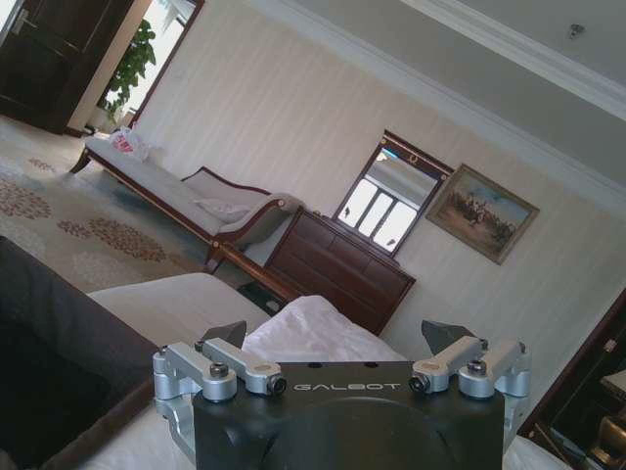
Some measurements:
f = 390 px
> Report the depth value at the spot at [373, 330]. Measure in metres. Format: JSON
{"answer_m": 3.16}
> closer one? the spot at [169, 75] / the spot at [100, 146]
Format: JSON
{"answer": "spot at [100, 146]"}
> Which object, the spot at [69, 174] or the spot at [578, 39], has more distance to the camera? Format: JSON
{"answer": "spot at [69, 174]"}
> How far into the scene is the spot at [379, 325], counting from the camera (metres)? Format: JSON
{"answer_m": 3.14}
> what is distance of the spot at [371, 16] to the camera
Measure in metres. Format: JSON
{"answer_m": 2.98}
